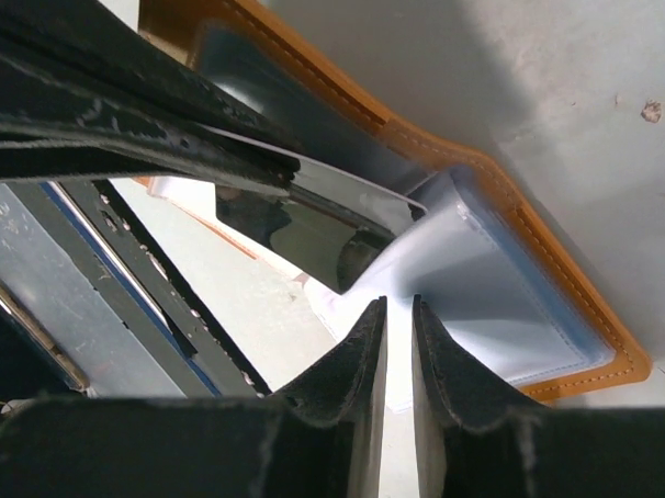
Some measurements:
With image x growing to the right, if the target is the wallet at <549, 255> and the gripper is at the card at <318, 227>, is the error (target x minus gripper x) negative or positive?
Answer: Positive
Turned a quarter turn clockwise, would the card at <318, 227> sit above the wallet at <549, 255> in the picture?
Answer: Yes
